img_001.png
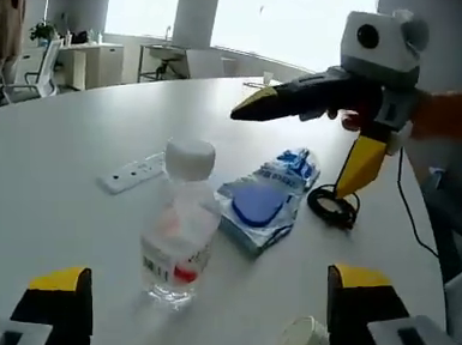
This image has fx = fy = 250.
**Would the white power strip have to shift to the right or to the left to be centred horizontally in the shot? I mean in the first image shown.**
right

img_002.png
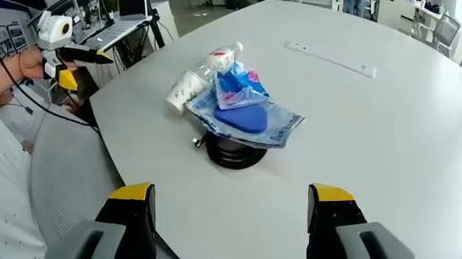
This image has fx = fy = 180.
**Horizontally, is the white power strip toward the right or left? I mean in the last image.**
right

